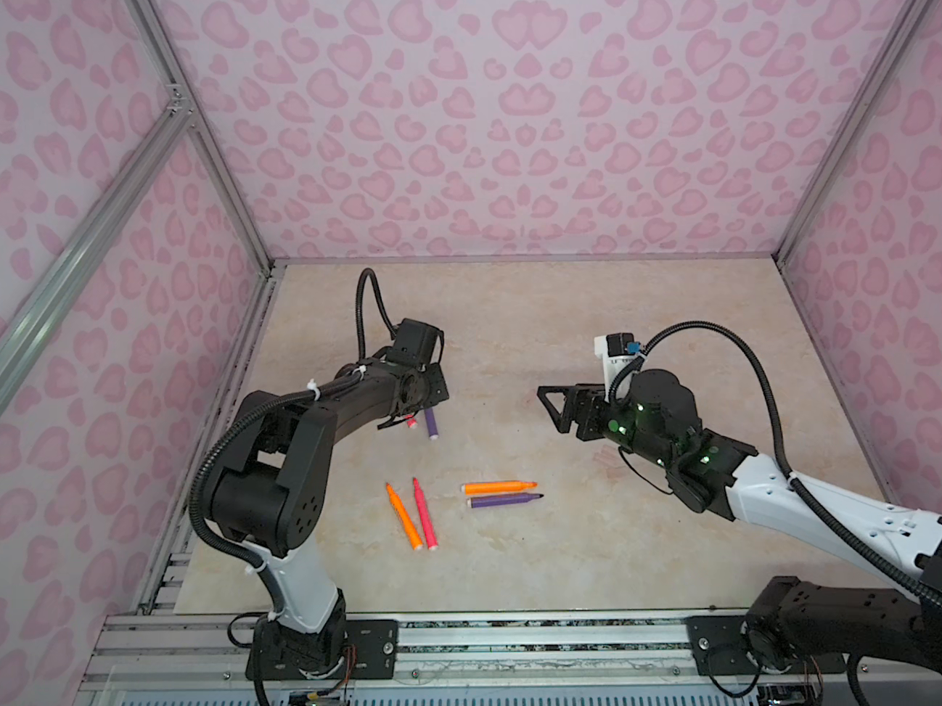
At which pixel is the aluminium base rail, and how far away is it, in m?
(624, 650), 0.757 m
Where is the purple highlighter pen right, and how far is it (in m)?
(477, 501), 0.878 m
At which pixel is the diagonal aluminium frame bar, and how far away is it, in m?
(108, 210), 0.752 m
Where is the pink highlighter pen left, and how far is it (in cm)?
(422, 504), 87.4 cm
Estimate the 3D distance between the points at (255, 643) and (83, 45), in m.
0.819
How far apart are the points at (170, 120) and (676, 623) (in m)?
1.110
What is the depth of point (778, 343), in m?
1.090
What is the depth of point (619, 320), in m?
1.132
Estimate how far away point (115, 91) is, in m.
0.799
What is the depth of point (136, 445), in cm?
84.9
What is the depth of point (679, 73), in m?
0.948
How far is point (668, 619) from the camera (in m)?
0.781
